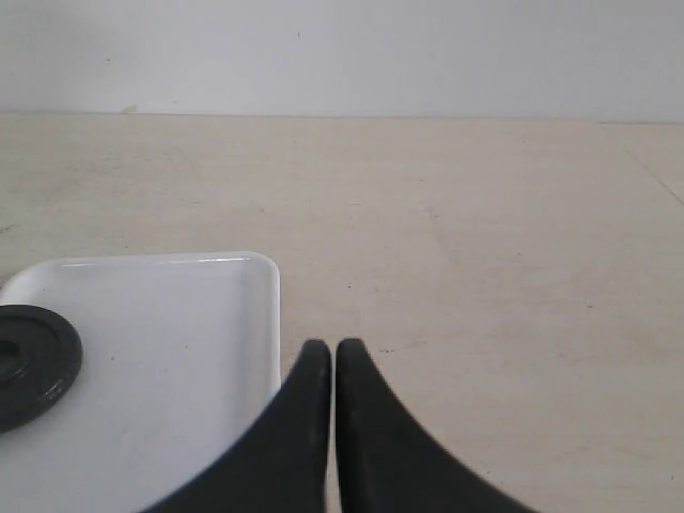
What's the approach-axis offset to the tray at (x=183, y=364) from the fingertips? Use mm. 184 mm.
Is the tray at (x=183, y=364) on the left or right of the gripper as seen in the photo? Left.
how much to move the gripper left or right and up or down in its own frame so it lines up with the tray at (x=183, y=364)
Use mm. 97 mm to the left / 121 mm down.
